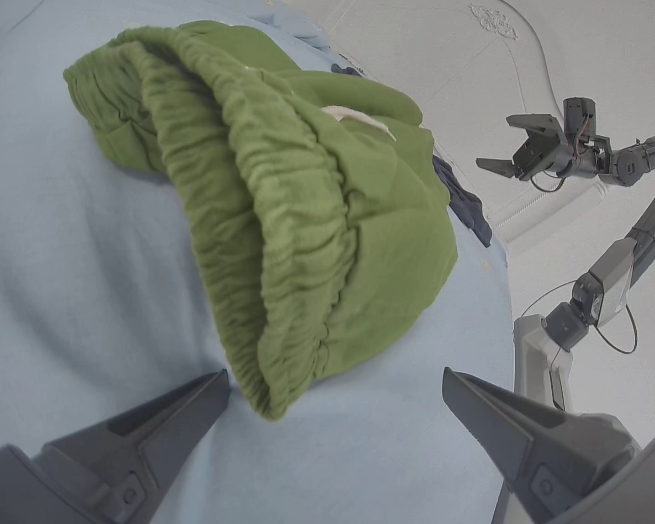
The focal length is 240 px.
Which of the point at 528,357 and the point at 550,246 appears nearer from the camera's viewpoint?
the point at 528,357

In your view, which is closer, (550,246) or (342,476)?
(342,476)

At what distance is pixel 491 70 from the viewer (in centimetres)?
57.8

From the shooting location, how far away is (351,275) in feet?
0.24

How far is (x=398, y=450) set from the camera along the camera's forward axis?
0.10 m

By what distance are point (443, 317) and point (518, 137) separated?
32.87 inches

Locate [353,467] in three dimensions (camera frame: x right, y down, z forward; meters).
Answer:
(0.011, 0.090, 0.083)

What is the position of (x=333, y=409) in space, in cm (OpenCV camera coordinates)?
(0.2, 6.5, 9.5)

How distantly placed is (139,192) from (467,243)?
1.518 feet

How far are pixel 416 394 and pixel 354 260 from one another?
0.11m

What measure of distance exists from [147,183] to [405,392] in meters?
0.17

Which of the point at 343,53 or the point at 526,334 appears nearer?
the point at 526,334

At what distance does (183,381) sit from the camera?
0.07m

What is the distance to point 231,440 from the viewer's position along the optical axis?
0.221 ft

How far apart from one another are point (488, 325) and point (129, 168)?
380mm

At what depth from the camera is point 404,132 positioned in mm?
252

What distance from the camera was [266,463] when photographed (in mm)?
68

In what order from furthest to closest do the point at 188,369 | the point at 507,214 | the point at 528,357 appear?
the point at 507,214 → the point at 528,357 → the point at 188,369

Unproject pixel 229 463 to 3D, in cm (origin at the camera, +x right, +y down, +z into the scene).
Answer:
(-3.3, 6.8, 6.2)

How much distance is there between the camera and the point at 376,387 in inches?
4.49

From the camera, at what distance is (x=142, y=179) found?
0.09 m

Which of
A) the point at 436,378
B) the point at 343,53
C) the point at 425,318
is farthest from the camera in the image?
the point at 343,53

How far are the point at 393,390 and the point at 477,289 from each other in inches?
10.25
